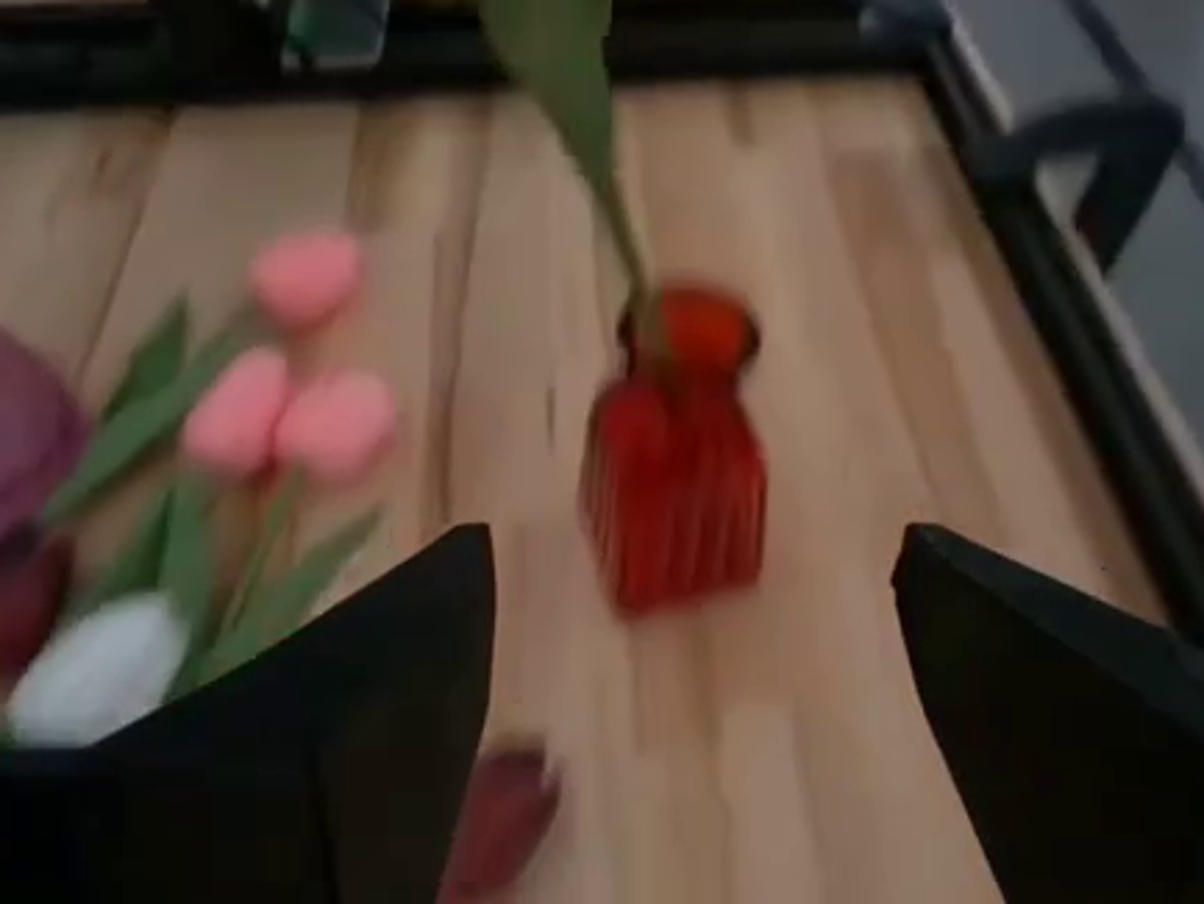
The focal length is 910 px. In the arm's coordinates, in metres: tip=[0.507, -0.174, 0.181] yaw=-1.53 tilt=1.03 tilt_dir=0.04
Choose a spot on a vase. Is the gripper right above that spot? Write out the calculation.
Vase: at (677, 463)
Going straight down, the gripper lands at: (662, 880)
Error right in the picture ≈ 0.005 m
Error up in the picture ≈ 0.095 m
Picture right, in the arm's axes = (cos(yaw), sin(yaw)) = (cos(-1.53), sin(-1.53)) = (0.041, -0.999)
Picture up, in the arm's axes = (-sin(yaw), cos(yaw)) = (0.999, 0.041)
Move = error right * picture right + error up * picture up = 0.005 * (0.041, -0.999) + 0.095 * (0.999, 0.041) = (0.095, -0.001) m
Target = tip + move = (0.507, -0.174) + (0.095, -0.001) = (0.602, -0.175) m
Distance to move = sqrt(0.095^2 + (-0.001)^2) = 0.095 m
Lined up (within 0.02 m)? 0.095 >= 0.02, so no
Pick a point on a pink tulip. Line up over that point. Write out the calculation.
Pink tulip: at (337, 426)
Going straight down, the gripper lands at: (662, 880)
Error right in the picture ≈ -0.112 m
Error up in the picture ≈ 0.143 m
Picture right, in the arm's axes = (cos(yaw), sin(yaw)) = (cos(-1.53), sin(-1.53)) = (0.041, -0.999)
Picture up, in the arm's axes = (-sin(yaw), cos(yaw)) = (0.999, 0.041)
Move = error right * picture right + error up * picture up = -0.112 * (0.041, -0.999) + 0.143 * (0.999, 0.041) = (0.138, 0.118) m
Target = tip + move = (0.507, -0.174) + (0.138, 0.118) = (0.645, -0.056) m
Distance to move = sqrt(0.138^2 + 0.118^2) = 0.182 m
Lined up to begin with (within 0.02 m)? 0.182 >= 0.02, so no
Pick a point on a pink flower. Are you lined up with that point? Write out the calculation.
Pink flower: at (307, 273)
Going straight down, the gripper lands at: (662, 880)
Error right in the picture ≈ -0.139 m
Error up in the picture ≈ 0.219 m
Picture right, in the arm's axes = (cos(yaw), sin(yaw)) = (cos(-1.53), sin(-1.53)) = (0.041, -0.999)
Picture up, in the arm's axes = (-sin(yaw), cos(yaw)) = (0.999, 0.041)
Move = error right * picture right + error up * picture up = -0.139 * (0.041, -0.999) + 0.219 * (0.999, 0.041) = (0.213, 0.148) m
Target = tip + move = (0.507, -0.174) + (0.213, 0.148) = (0.720, -0.026) m
Distance to move = sqrt(0.213^2 + 0.148^2) = 0.259 m
Lined up (within 0.02 m)? 0.259 >= 0.02, so no
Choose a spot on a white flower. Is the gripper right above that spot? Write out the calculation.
White flower: at (95, 682)
Going straight down, the gripper lands at: (662, 880)
Error right in the picture ≈ -0.159 m
Error up in the picture ≈ 0.043 m
Picture right, in the arm's axes = (cos(yaw), sin(yaw)) = (cos(-1.53), sin(-1.53)) = (0.041, -0.999)
Picture up, in the arm's axes = (-sin(yaw), cos(yaw)) = (0.999, 0.041)
Move = error right * picture right + error up * picture up = -0.159 * (0.041, -0.999) + 0.043 * (0.999, 0.041) = (0.036, 0.161) m
Target = tip + move = (0.507, -0.174) + (0.036, 0.161) = (0.543, -0.013) m
Distance to move = sqrt(0.036^2 + 0.161^2) = 0.165 m
Lined up (within 0.02 m)? 0.165 >= 0.02, so no
